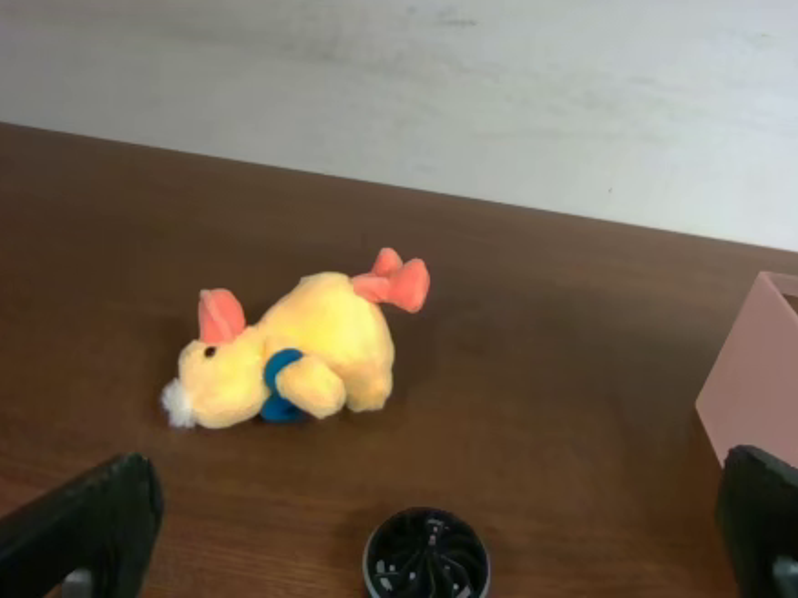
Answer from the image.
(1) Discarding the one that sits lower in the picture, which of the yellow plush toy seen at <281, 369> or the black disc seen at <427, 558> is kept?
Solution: the yellow plush toy
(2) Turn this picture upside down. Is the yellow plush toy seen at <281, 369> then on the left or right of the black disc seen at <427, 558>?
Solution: right
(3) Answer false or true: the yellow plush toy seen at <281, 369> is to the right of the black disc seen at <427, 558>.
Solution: false
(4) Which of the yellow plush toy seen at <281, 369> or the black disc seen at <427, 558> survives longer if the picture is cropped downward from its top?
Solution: the black disc
